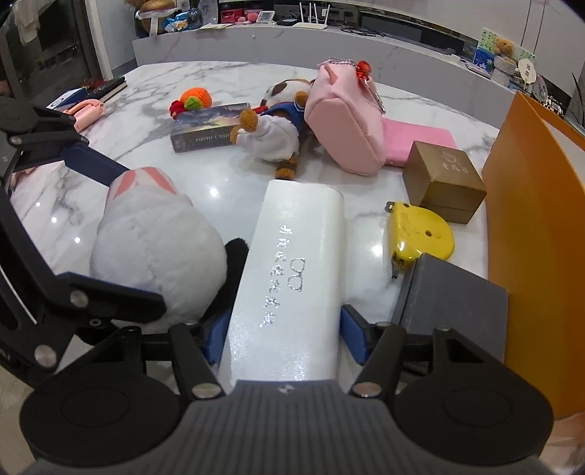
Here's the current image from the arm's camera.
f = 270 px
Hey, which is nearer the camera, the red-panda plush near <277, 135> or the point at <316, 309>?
point at <316, 309>
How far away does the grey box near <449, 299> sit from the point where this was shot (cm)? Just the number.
13.4
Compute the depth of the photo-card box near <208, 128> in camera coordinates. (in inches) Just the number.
10.1
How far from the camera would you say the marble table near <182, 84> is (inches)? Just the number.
16.0
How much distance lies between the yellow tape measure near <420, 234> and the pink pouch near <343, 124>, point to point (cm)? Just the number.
10.2
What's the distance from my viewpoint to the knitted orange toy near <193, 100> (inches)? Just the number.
11.0
